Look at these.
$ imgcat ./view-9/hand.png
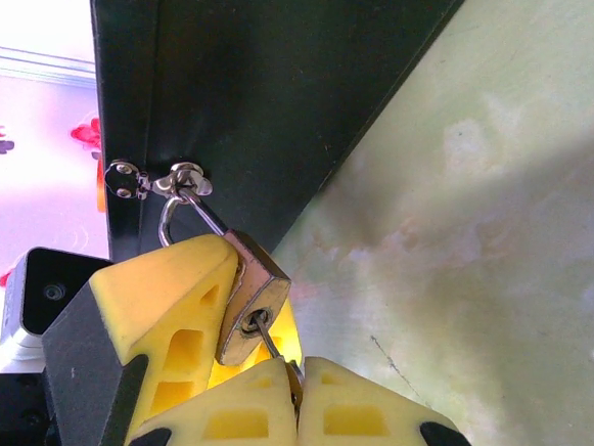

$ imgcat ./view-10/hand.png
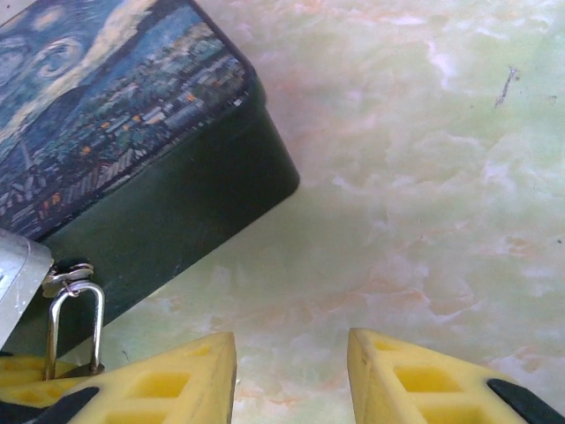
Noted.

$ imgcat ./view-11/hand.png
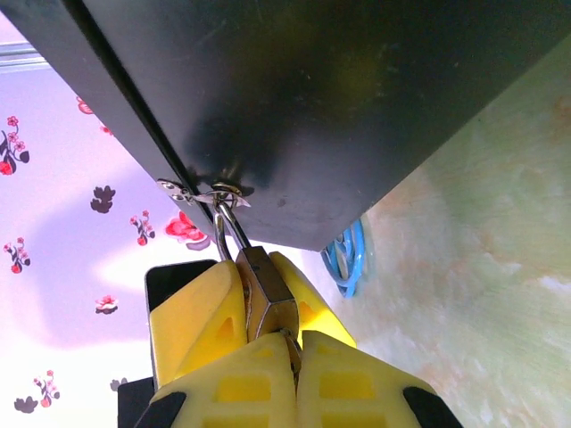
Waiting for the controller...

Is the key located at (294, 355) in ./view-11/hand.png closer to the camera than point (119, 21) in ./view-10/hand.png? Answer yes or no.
yes

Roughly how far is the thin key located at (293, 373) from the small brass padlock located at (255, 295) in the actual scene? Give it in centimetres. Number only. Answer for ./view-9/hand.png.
2.6

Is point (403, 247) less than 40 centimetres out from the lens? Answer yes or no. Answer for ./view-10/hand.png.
yes

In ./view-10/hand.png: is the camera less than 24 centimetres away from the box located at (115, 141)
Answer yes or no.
yes

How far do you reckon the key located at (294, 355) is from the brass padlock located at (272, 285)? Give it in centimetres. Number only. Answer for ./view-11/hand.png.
1.9

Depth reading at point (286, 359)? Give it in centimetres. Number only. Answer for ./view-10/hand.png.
17.0

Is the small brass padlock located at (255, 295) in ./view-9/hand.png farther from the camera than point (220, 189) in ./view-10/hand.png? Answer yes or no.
no

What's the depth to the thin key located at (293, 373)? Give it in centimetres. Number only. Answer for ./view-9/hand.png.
8.3

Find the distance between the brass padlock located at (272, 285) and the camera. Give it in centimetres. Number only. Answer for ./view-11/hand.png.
9.1

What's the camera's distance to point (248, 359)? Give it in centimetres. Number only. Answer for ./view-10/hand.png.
17.5

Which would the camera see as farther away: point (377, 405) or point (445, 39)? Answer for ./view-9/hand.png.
point (445, 39)

